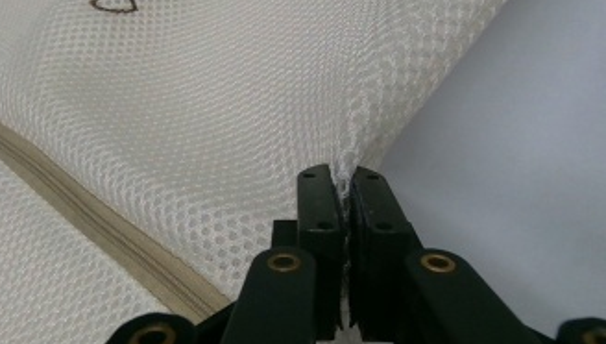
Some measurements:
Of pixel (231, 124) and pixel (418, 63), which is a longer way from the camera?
Pixel (231, 124).
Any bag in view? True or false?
True.
